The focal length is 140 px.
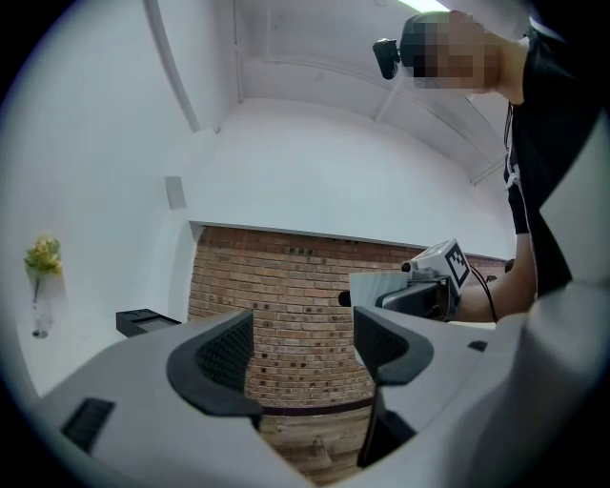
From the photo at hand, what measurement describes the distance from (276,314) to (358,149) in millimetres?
1617

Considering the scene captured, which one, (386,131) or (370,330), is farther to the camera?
(386,131)

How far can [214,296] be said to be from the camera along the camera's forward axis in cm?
88.8

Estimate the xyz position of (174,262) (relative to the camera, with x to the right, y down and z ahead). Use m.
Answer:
(-0.833, 0.124, 0.737)

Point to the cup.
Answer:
(373,287)

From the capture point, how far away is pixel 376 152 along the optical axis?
125.1 cm

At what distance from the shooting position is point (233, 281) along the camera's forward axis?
0.934 metres

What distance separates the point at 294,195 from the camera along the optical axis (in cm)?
98.8

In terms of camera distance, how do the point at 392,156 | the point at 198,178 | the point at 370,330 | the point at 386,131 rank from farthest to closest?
1. the point at 386,131
2. the point at 392,156
3. the point at 198,178
4. the point at 370,330

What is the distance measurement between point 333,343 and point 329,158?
57.98 inches

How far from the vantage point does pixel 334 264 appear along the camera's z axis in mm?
1064

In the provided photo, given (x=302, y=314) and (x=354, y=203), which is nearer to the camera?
(x=302, y=314)

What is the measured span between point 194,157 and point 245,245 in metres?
0.744

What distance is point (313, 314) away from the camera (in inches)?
37.47

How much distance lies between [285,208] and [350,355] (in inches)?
46.62

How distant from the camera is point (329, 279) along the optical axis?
102.9cm

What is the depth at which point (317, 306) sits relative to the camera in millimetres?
970

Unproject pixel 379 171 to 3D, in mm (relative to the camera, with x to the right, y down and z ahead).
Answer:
(707, -680, 1179)
